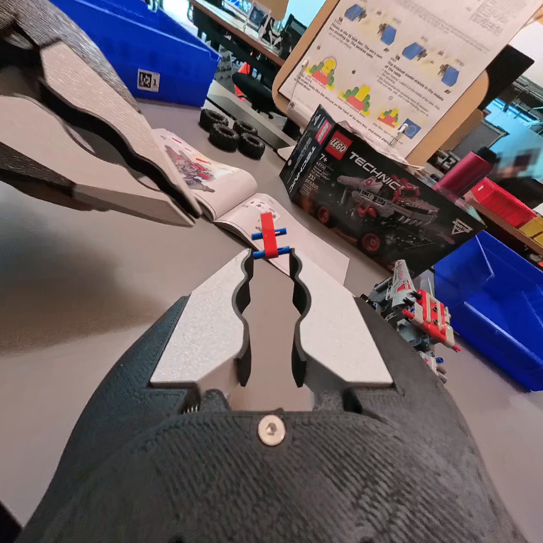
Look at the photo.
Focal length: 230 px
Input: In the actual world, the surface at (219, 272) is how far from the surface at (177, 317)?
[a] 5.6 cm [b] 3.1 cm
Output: b
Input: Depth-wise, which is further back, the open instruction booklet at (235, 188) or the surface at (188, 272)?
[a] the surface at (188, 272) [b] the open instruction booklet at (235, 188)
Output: b
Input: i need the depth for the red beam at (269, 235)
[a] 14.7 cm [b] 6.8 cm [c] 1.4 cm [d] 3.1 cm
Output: a
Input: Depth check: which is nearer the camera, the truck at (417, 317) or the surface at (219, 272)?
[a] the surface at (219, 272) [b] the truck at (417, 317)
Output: a
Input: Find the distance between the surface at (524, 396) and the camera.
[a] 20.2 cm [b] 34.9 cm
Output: b
